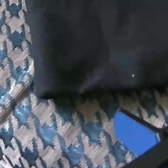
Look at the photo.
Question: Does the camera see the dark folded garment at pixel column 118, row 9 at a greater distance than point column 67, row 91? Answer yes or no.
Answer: Yes.

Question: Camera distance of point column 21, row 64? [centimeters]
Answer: About 18.2 centimeters.

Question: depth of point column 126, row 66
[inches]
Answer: About 6.9 inches.

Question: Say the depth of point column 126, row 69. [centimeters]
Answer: About 17.4 centimeters.

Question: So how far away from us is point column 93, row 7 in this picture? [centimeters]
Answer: About 19.3 centimeters.

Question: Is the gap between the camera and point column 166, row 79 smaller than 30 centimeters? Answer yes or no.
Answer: Yes.

